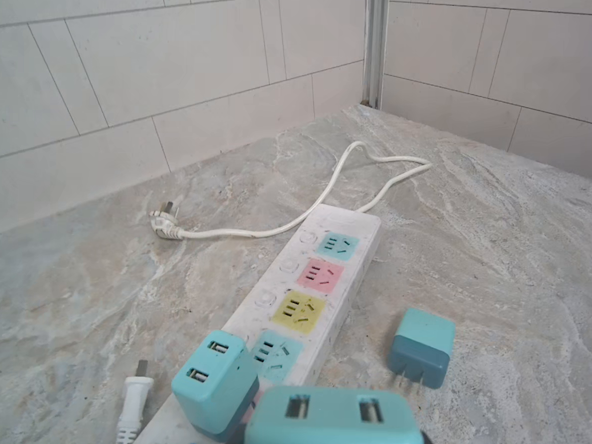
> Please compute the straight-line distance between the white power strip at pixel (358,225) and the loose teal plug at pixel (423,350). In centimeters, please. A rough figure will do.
15 centimeters.
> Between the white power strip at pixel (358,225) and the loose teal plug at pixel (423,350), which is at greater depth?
The white power strip.
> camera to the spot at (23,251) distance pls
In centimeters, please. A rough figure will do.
41 centimeters.
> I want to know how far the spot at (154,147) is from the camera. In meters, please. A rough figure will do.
0.54 meters.
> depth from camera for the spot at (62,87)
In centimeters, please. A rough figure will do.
46 centimeters.
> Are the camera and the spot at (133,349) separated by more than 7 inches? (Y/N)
Y.
